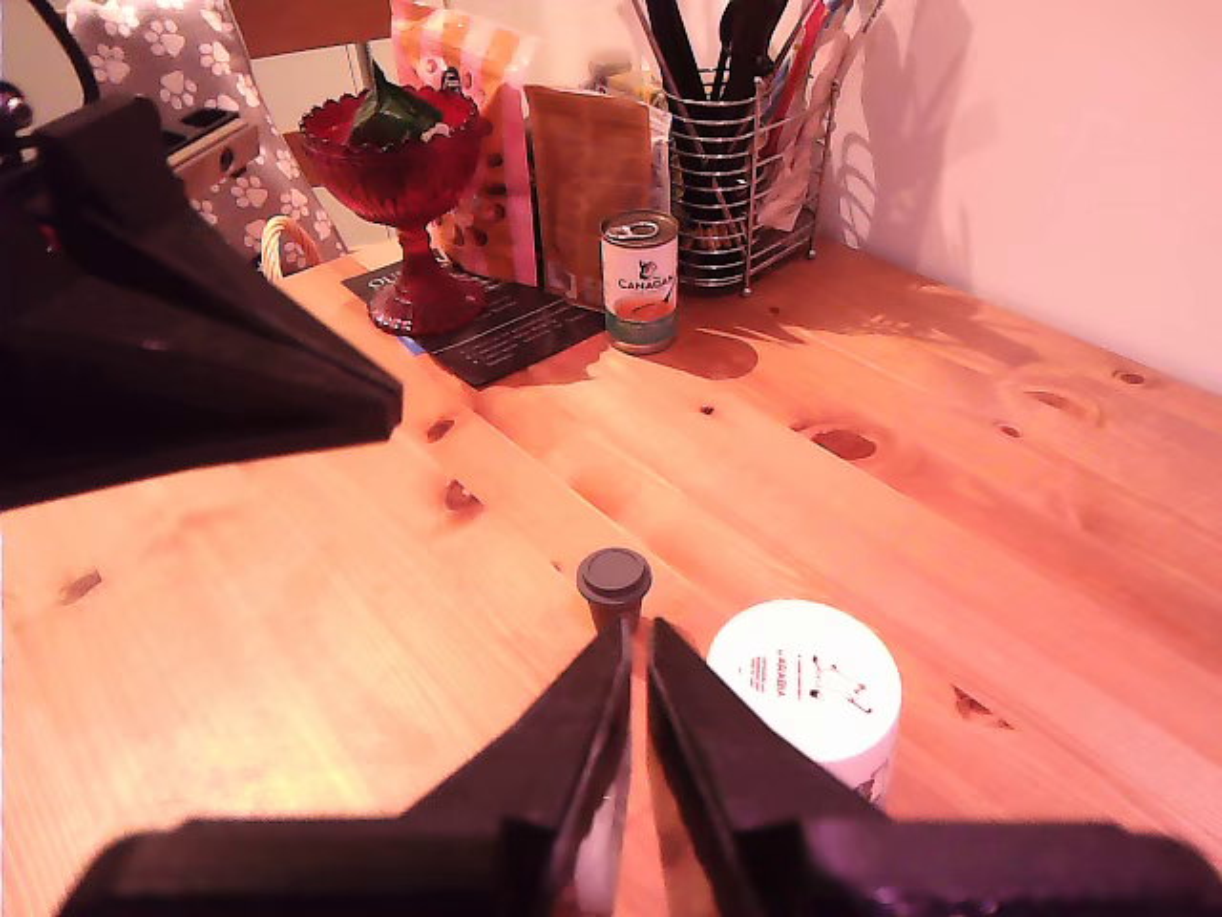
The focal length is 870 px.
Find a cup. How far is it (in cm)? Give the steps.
Location: (804, 663)
Edge pixels: (738, 616), (896, 737)
Span in pixels = √((896 − 738)² + (737 − 616)²) = 199 px
Physical span ≈ 6.9 cm
Distance from the camera = focal length × physical span / span in pixels = 870 × 6.9 / 199 = 30.2 cm
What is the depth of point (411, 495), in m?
0.525
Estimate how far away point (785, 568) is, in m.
0.472
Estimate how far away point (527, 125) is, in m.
0.639
